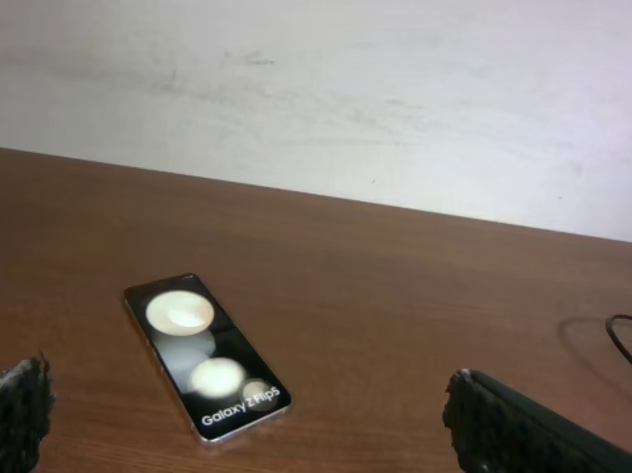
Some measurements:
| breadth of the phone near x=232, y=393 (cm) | 7 |
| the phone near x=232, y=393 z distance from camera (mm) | 300 |
